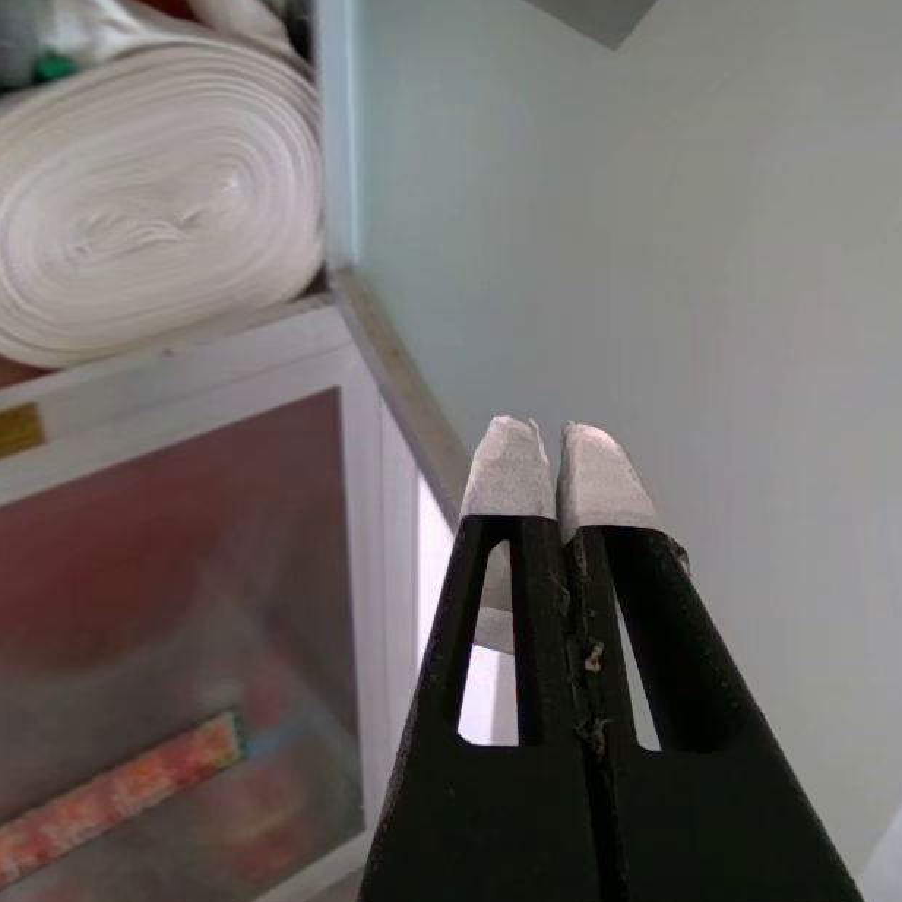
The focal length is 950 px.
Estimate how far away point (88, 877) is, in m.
0.925
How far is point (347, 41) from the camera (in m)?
0.596
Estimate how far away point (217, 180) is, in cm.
65.4
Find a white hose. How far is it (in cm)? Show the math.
Pixel: (111, 217)
Edges: (81, 71), (162, 333)
Apparent span = sqrt((162 - 81)^2 + (333 - 71)^2) = 274 px
Real span ≈ 17.5 cm
Depth = focal length * real span / apparent span = 950 * 17.5 / 274 = 60.7 cm
